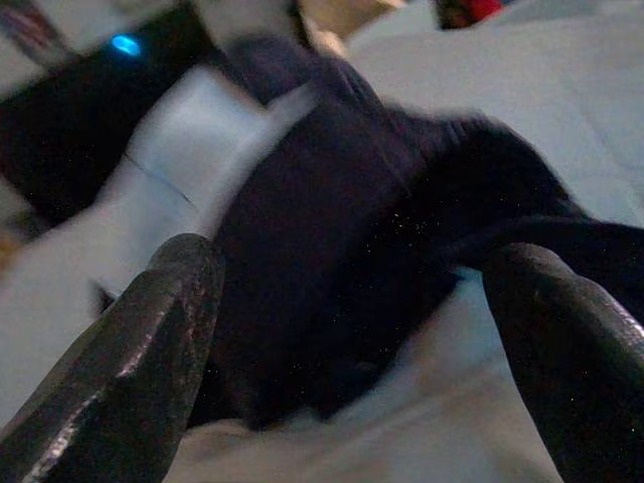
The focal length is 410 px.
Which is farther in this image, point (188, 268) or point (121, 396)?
point (188, 268)

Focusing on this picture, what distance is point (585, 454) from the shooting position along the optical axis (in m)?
0.07

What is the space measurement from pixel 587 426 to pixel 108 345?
0.08 metres

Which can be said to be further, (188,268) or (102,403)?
(188,268)

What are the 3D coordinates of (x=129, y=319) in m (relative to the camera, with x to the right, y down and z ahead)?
(-0.031, 0.013, 0.065)

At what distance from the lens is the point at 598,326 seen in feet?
0.22

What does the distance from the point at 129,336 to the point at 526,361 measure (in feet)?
0.25

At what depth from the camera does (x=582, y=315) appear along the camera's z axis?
69mm

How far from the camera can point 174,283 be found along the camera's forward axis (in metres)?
0.07

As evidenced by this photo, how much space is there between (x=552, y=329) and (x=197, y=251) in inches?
2.82

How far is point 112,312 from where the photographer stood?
6.8 centimetres

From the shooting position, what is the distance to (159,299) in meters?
0.07

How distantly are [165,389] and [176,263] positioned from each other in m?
0.02

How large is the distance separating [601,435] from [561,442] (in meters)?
0.01

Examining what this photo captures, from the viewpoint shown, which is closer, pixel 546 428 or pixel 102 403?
pixel 102 403

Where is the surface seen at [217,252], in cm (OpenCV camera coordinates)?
(-2.7, 0.3, 10.1)

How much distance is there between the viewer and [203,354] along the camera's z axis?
3.34 inches

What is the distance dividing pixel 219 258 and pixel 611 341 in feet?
0.26

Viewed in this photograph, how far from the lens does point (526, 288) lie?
0.277 ft

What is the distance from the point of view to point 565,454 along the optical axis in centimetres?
7.2

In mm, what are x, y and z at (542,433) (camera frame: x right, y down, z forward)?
(41, 37, 78)
